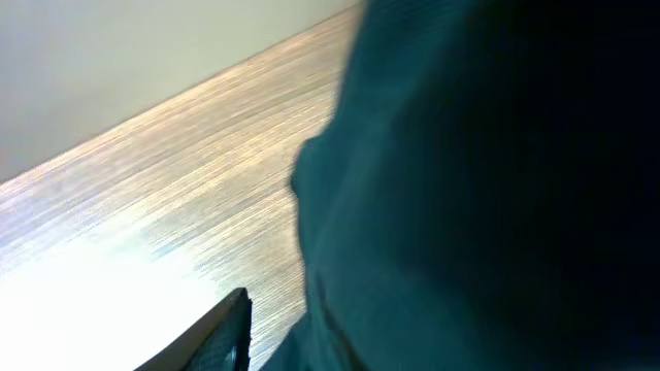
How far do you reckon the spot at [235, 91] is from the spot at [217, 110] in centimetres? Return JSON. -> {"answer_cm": 4.5}
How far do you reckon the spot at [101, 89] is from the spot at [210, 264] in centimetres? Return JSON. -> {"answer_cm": 28.3}
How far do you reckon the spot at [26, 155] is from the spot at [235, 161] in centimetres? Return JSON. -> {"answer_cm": 29.3}
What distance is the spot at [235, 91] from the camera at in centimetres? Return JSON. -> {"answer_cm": 53.5}
